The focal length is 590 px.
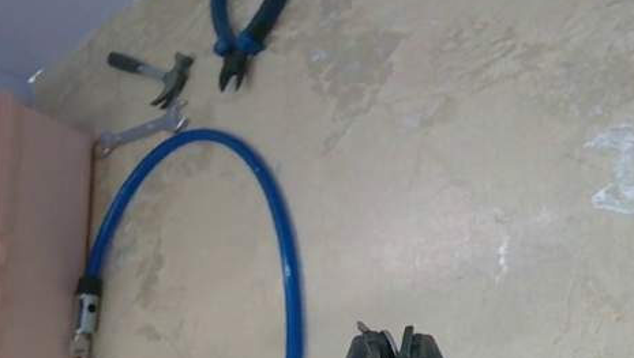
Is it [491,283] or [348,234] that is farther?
[348,234]

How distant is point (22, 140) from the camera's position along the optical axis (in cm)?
68.8

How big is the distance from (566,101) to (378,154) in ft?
0.503

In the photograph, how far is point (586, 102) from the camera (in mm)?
367

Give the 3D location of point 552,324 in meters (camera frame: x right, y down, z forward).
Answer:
(0.145, 0.089, 0.342)

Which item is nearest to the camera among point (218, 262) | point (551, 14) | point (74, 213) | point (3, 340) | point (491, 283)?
point (491, 283)

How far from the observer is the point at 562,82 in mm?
383

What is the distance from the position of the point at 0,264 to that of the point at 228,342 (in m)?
0.255

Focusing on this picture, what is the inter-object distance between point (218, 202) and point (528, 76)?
12.56 inches

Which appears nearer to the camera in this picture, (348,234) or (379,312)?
(379,312)

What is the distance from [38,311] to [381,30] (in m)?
0.449

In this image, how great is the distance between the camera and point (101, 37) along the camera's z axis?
84.8cm

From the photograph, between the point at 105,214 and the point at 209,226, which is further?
the point at 105,214

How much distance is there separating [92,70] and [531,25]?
618 millimetres

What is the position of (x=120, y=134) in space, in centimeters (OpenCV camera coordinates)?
(-22.5, -5.0, 73.8)

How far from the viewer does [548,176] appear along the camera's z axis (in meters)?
0.371

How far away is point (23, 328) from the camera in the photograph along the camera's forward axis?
0.626m

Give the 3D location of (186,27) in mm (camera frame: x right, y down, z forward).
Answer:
(-144, -169, 714)

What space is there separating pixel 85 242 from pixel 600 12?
1.943 ft

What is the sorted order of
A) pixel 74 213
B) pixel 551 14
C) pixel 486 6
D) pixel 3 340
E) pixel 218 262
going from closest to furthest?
1. pixel 551 14
2. pixel 486 6
3. pixel 218 262
4. pixel 3 340
5. pixel 74 213

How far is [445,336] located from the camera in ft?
1.274

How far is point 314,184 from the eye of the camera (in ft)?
1.678

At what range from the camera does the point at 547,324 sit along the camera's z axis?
344 millimetres
